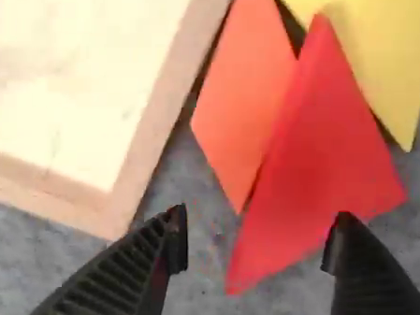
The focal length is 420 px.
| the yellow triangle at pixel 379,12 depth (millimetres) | 113 |
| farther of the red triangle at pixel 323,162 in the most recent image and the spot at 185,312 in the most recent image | spot at 185,312 in the most recent image |
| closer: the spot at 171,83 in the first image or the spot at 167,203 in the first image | spot at 171,83 in the first image |
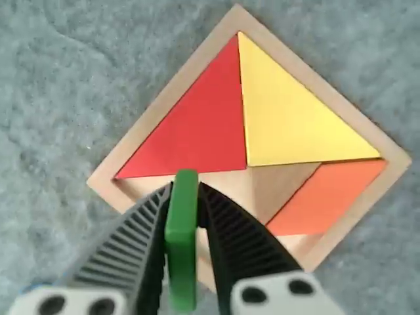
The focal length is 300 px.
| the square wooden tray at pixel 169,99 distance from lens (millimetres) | 145 |
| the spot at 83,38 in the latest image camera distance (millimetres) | 150 |
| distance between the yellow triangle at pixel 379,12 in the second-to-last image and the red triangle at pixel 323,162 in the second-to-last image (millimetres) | 44 |
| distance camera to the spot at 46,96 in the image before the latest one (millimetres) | 123 |
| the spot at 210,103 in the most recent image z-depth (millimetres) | 145 |
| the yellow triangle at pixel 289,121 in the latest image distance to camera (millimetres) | 145 |
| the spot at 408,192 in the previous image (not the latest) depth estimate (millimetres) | 141 |
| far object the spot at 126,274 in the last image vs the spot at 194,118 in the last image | spot at 194,118 in the last image |
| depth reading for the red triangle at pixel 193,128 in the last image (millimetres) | 146 |
